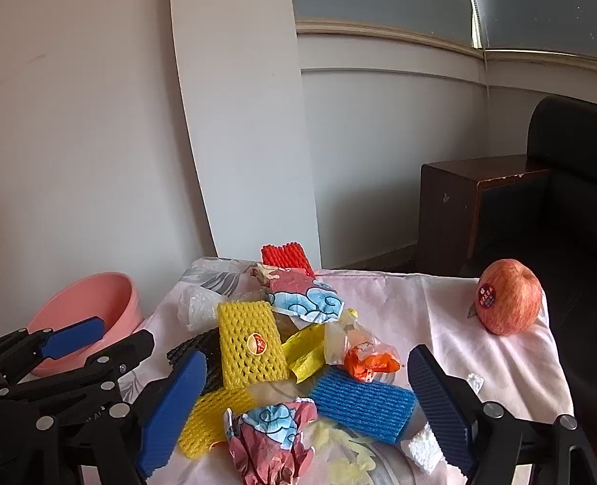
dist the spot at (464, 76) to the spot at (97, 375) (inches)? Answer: 55.8 in
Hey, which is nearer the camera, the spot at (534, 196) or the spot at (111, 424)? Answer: the spot at (111, 424)
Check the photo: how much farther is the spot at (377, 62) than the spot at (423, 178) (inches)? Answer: 6.5 in
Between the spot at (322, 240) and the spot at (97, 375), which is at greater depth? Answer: the spot at (322, 240)
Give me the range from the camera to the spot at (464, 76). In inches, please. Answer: 38.3 in
